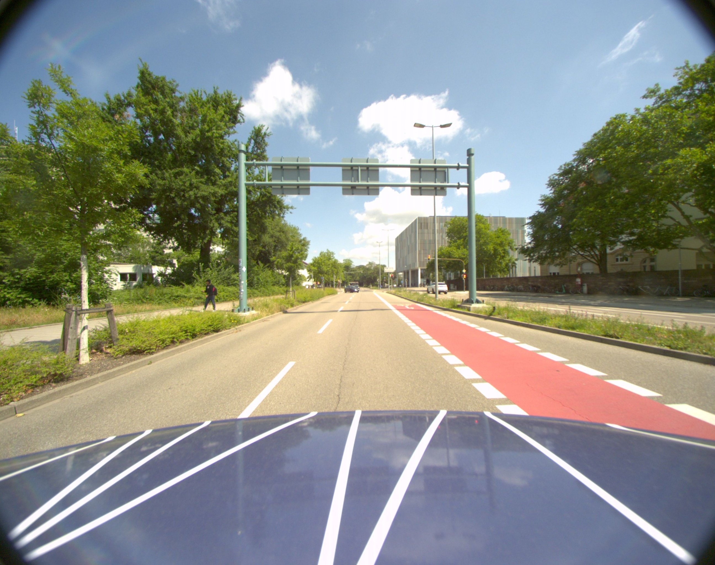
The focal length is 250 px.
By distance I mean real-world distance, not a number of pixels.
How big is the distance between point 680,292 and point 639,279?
296 centimetres

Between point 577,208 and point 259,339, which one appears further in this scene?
point 577,208

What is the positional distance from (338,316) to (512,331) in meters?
7.70

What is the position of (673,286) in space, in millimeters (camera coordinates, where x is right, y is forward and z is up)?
(26490, 21153, -120)

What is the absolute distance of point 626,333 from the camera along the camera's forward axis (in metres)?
5.63

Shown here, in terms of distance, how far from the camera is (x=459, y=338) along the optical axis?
709 cm

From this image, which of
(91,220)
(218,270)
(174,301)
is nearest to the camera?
(91,220)

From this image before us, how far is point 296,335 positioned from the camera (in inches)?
329

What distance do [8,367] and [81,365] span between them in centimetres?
114

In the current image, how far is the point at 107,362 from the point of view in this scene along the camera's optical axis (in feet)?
17.0

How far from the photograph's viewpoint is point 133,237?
17.7 feet

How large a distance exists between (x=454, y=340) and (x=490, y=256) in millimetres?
51583

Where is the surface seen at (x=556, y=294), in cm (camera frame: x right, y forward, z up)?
(2272, 2891, -105)

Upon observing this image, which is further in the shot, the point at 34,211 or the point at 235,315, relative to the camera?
the point at 235,315

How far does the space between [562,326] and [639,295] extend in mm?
25584

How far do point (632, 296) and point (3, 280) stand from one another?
41098mm

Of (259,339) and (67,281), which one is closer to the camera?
(259,339)

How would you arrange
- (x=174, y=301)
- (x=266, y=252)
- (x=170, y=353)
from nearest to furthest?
(x=170, y=353) < (x=174, y=301) < (x=266, y=252)

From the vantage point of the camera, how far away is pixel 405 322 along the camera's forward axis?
10309mm

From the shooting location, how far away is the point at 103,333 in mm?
5762

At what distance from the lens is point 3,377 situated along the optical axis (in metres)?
3.65

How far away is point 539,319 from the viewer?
7.67 m

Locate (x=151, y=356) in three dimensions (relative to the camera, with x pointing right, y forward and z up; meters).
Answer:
(-4.55, 5.50, -1.55)
